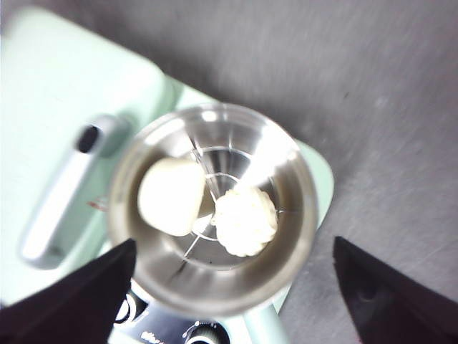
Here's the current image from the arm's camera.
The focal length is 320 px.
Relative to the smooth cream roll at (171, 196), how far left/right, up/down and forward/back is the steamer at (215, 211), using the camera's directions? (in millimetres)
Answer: right by 33 millimeters, then down by 15 millimeters, then forward by 25 millimeters
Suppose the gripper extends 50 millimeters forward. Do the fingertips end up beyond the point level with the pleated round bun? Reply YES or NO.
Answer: NO
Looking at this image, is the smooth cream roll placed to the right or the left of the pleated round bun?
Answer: left
